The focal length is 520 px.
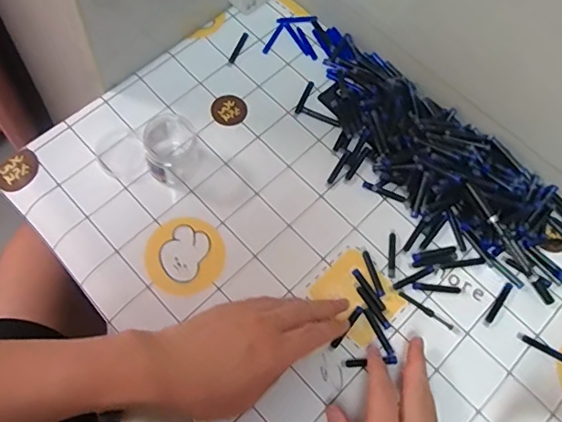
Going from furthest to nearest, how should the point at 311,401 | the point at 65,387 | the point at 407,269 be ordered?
the point at 407,269 → the point at 311,401 → the point at 65,387

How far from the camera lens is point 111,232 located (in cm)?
50.5

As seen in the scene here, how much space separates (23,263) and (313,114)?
411 millimetres

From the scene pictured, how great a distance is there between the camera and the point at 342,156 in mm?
574

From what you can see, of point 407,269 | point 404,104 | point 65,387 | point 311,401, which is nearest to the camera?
point 65,387

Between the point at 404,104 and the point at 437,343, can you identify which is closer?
the point at 437,343

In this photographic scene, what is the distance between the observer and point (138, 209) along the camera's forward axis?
1.696 feet

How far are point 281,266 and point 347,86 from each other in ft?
0.756

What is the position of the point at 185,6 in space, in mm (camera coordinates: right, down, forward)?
(-116, -247, 613)

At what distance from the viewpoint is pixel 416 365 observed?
0.468 meters

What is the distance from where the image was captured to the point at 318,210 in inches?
21.53

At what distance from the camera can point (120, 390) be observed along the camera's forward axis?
1.190 ft

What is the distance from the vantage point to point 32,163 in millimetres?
516

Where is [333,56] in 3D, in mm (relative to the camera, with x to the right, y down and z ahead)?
(62, -185, 622)

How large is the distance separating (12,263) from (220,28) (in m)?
0.400

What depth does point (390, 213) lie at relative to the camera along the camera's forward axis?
1.830 ft

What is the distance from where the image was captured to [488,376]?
1.664 feet

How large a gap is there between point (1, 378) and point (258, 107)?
1.233 ft

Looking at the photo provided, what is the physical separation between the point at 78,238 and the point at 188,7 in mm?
309

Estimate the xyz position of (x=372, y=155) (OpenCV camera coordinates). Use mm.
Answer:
(99, -61, 575)

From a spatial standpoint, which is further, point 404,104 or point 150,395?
point 404,104

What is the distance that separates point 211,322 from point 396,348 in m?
0.192

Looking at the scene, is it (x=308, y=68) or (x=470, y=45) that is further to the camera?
(x=308, y=68)
